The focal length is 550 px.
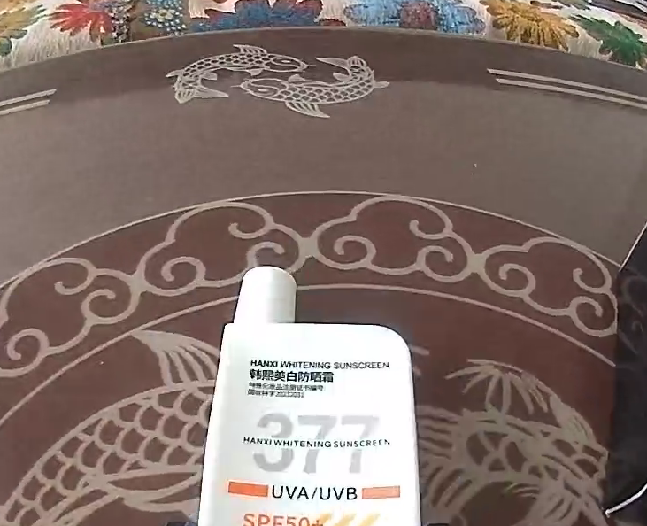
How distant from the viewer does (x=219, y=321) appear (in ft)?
0.537

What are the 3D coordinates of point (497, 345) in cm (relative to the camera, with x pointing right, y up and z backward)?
(5.4, -2.4, -16.3)

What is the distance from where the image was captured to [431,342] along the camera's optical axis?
0.531 ft

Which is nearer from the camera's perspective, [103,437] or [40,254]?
[103,437]

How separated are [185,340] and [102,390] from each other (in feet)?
0.095

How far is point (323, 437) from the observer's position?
0.370 feet

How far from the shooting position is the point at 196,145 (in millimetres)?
234

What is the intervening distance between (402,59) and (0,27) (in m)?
0.598

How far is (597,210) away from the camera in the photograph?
0.725 ft

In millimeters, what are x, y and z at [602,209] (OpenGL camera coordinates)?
(123, 30, -222)

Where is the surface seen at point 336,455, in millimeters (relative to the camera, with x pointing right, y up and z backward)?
(3, -40, -110)

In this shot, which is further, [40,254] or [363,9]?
[363,9]

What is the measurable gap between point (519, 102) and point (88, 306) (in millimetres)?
246

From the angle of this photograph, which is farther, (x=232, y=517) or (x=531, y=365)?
(x=531, y=365)

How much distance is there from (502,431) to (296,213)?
106 mm

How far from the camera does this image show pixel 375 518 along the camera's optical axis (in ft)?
0.330

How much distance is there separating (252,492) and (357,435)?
0.086ft

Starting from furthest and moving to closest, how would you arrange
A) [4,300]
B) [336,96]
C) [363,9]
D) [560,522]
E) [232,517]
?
[363,9], [336,96], [4,300], [560,522], [232,517]

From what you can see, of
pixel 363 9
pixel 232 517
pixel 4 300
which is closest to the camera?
pixel 232 517

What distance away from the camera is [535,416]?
145mm

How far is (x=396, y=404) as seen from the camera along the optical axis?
12.0cm

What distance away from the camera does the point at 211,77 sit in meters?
0.286

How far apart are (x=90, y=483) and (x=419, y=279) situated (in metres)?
0.120
